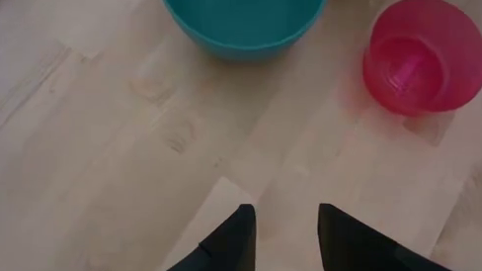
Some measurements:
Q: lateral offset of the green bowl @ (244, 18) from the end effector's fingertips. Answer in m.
0.028 meters left or so.
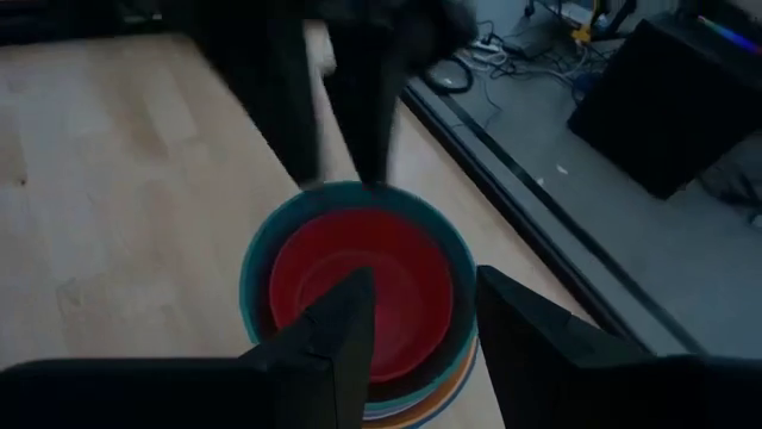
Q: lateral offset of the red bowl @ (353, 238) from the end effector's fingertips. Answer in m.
0.035 meters left or so.
